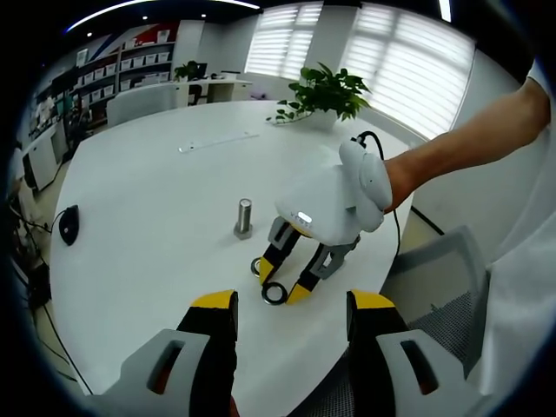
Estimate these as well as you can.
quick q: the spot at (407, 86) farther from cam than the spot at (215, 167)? Yes.
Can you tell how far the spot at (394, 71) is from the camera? 1.59 meters.
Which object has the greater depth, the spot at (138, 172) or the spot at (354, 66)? The spot at (354, 66).
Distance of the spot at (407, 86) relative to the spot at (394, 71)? 0.27 meters.
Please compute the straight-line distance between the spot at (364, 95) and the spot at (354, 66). 0.50 meters.
